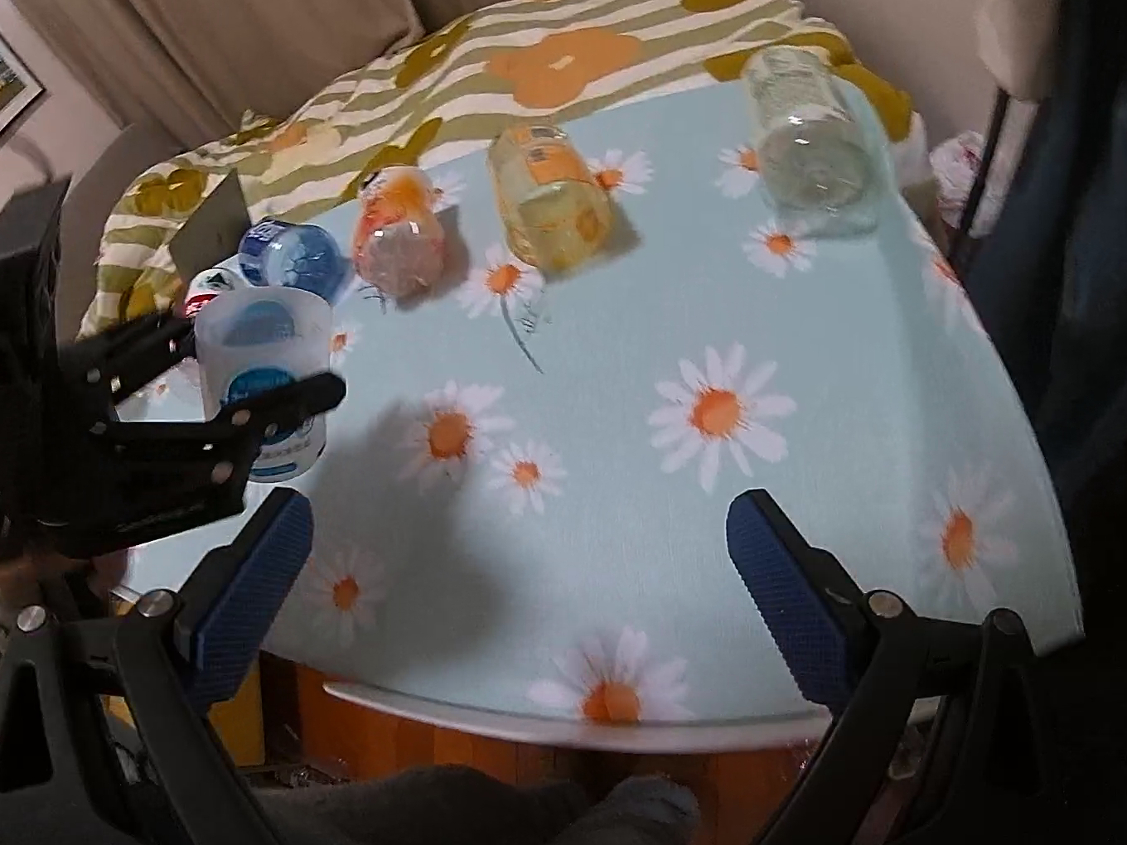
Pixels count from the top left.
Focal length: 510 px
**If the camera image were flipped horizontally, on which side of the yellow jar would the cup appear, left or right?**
right

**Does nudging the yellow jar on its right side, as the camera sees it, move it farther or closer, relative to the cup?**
closer

